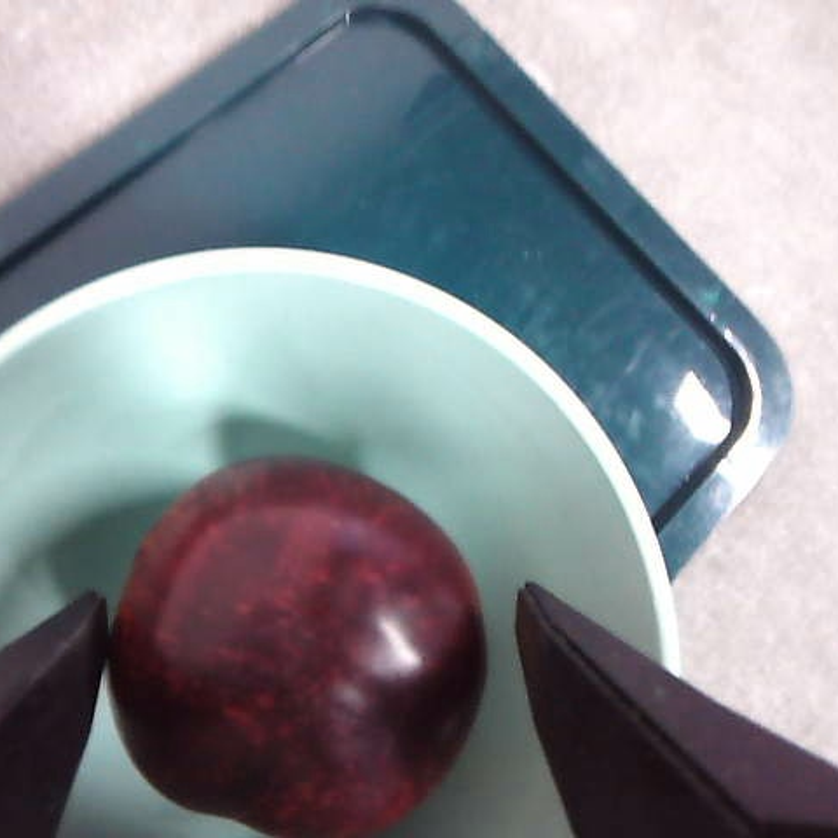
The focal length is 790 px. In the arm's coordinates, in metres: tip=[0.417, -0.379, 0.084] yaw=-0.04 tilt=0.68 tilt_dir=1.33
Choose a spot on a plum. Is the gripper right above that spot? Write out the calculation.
Plum: at (299, 638)
Where the gripper would land: (321, 610)
Offset right in the picture: about -0.007 m
Offset up in the picture: about -0.005 m
Picture right, in the arm's axes = (cos(yaw), sin(yaw)) = (cos(-0.04), sin(-0.04)) = (0.999, -0.040)
Picture up, in the arm's axes = (-sin(yaw), cos(yaw)) = (0.040, 0.999)
Move = offset right * picture right + offset up * picture up = -0.007 * (0.999, -0.040) + (-0.005) * (0.040, 0.999) = (-0.007, -0.005) m
New position = tip + move = (0.417, -0.379) + (-0.007, -0.005) = (0.410, -0.384) m
Distance to move = sqrt((-0.007)^2 + (-0.005)^2) = 0.009 m
Lined up (within 0.02 m)? 0.009 < 0.02, so yes
